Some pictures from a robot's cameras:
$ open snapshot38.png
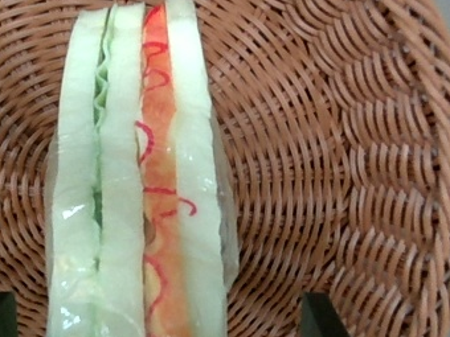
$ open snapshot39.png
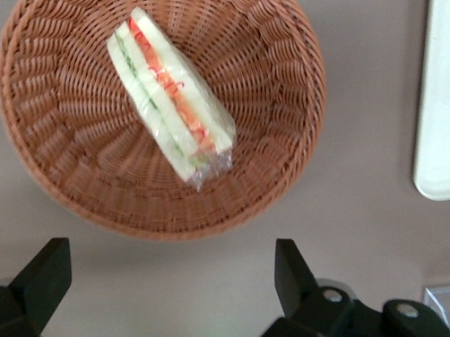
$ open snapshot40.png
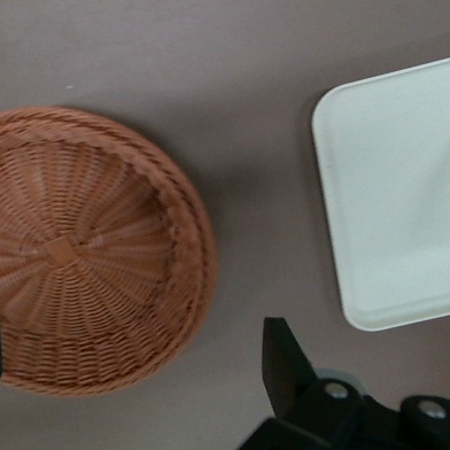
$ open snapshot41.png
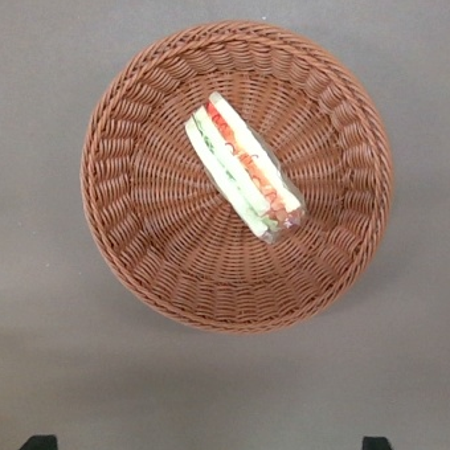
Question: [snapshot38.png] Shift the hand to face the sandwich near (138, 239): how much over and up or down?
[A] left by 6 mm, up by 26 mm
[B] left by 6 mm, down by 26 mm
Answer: A

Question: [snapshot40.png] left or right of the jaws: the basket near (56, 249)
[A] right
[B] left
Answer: B

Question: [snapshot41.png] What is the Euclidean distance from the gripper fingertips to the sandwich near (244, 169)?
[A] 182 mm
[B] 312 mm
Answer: B

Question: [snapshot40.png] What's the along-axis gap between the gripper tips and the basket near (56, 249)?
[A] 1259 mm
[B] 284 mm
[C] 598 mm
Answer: B

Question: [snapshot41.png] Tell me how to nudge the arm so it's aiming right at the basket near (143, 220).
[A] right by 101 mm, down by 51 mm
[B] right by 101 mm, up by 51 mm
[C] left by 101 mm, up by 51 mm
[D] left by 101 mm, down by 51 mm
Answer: C

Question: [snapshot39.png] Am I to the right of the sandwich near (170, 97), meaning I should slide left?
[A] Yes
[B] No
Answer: A

